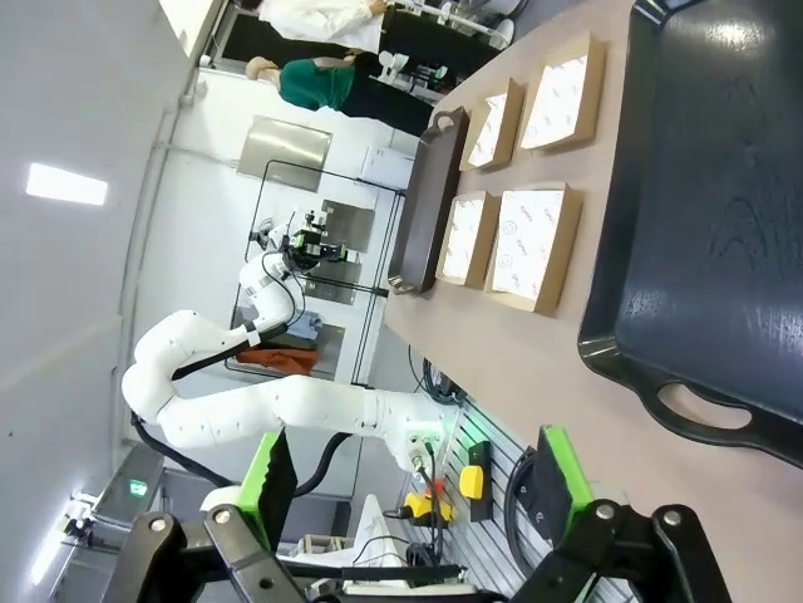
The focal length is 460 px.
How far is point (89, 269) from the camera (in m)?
2.66
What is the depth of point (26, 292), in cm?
189.5
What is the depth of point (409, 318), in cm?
94.1
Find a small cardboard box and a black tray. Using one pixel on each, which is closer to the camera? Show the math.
Small cardboard box: at (467, 248), depth ≈ 69.8 cm
Black tray: at (695, 300), depth ≈ 29.0 cm
Comparison: 29.0 < 69.8
Closer: black tray
